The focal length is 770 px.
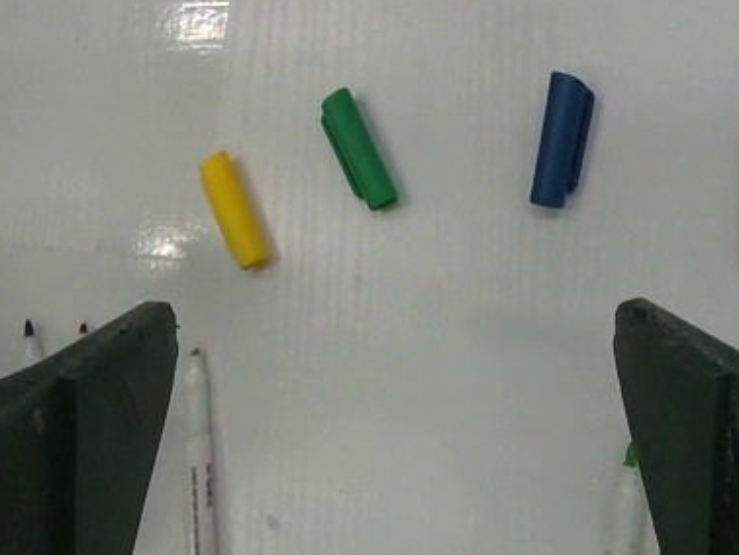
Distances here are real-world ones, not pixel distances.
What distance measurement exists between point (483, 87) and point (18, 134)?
0.619 feet

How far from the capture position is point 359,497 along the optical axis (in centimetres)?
26.4

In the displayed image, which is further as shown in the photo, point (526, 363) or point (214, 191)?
point (214, 191)

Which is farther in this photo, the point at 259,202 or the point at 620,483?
the point at 259,202

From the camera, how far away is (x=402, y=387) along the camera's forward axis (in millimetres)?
260

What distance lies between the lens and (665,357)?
0.394 ft

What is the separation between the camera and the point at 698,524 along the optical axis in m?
0.109

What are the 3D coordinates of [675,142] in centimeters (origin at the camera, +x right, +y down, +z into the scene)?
(9.5, -4.2, 23.2)

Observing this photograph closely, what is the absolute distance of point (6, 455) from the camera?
0.089 metres

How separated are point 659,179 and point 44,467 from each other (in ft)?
0.642

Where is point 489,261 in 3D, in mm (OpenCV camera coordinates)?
(39, -5, 251)

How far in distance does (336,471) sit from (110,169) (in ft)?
0.466

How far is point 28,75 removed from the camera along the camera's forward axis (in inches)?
12.19

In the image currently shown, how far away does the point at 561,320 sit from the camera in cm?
24.3

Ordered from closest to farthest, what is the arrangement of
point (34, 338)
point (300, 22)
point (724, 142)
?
point (724, 142)
point (300, 22)
point (34, 338)

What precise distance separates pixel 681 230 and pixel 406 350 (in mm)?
96

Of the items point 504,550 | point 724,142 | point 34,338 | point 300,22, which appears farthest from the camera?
point 34,338

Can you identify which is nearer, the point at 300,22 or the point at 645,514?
the point at 645,514

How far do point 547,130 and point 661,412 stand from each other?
0.133 meters

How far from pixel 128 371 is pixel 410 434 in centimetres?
14.8

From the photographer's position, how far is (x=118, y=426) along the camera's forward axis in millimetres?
122

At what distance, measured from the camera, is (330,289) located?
0.268 m

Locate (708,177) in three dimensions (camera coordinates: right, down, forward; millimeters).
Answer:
(104, -30, 229)
